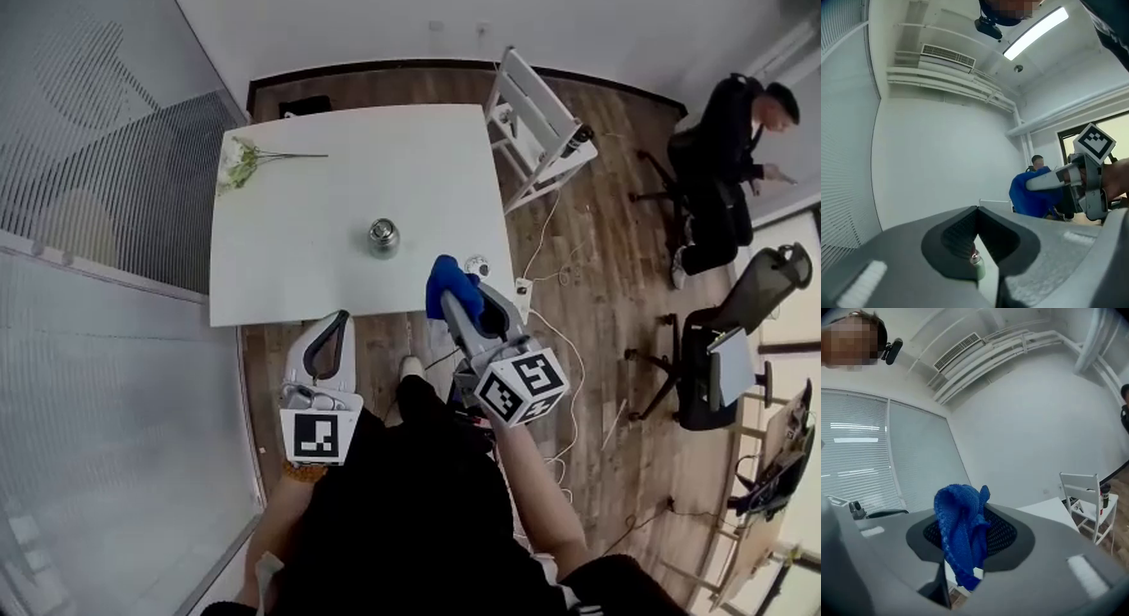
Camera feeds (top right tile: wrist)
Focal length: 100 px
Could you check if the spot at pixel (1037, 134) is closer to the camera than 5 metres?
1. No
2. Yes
2.
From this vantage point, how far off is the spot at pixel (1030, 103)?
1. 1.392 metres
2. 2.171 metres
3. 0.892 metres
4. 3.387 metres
2.
